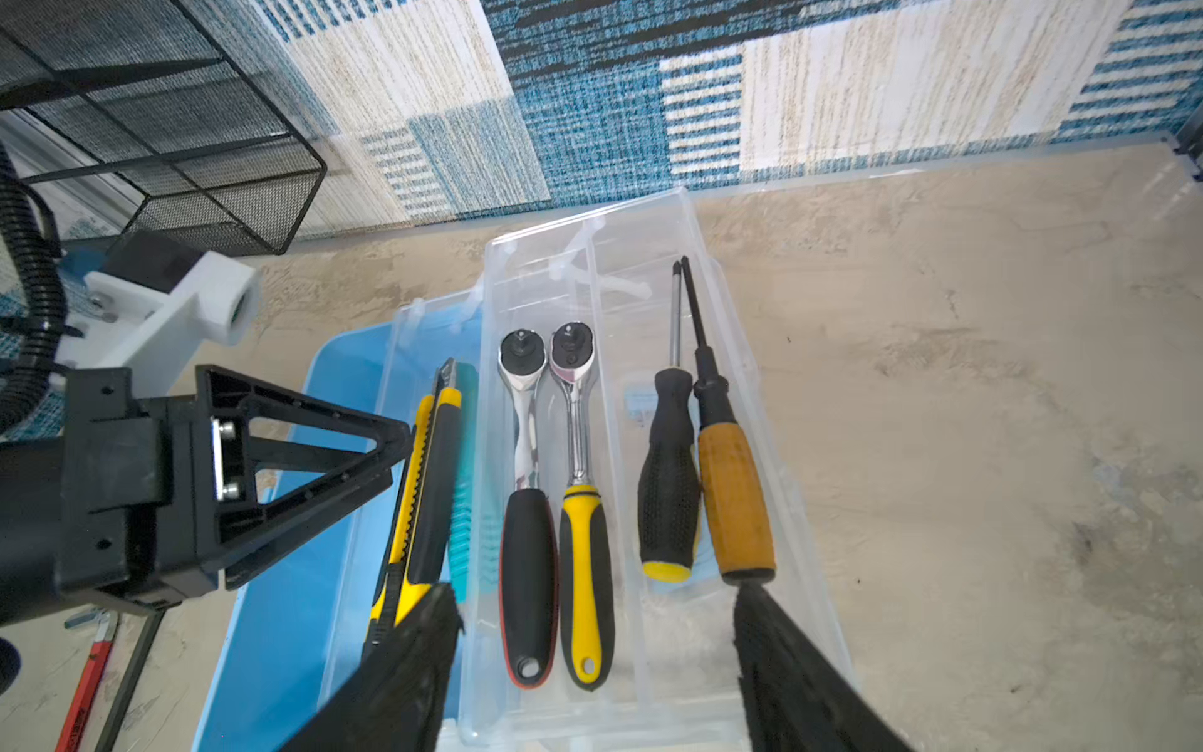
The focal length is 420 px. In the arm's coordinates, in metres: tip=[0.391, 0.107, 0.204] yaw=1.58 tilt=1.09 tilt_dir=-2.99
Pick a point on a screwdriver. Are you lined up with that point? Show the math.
Screwdriver: at (737, 515)
Going straight down, the gripper lands at: (677, 654)
Offset right in the image ≈ 0.038 m
Offset up in the image ≈ 0.035 m
Image right, in the arm's axes = (cos(yaw), sin(yaw)) = (cos(1.58), sin(1.58)) = (-0.009, 1.000)
Image up, in the arm's axes = (-sin(yaw), cos(yaw)) = (-1.000, -0.009)
Move = offset right · image right + offset up · image up = 0.038 · (-0.009, 1.000) + 0.035 · (-1.000, -0.009) = (-0.035, 0.038) m
Goal = tip + move = (0.391, 0.107) + (-0.035, 0.038) = (0.356, 0.145) m
Length of the move = √((-0.035)² + 0.038²) = 0.052 m
Lined up (within 0.02 m)? 0.052 ≥ 0.02, so no
